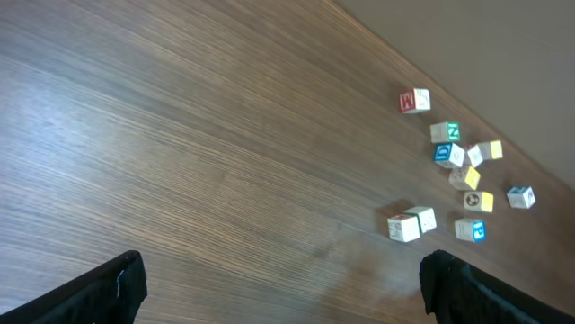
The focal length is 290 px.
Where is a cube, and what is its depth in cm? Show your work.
Position in the image: (414, 99)
Endpoints: (400, 100), (429, 100)
Size in pixels = 429 - 400 = 29 px
True size: about 4.2 cm
Distance = focal length * true size / size in pixels = 290 * 4.2 / 29 = 42.0 cm
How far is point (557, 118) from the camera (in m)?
0.47
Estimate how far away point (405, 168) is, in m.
0.45
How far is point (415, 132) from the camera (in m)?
0.46
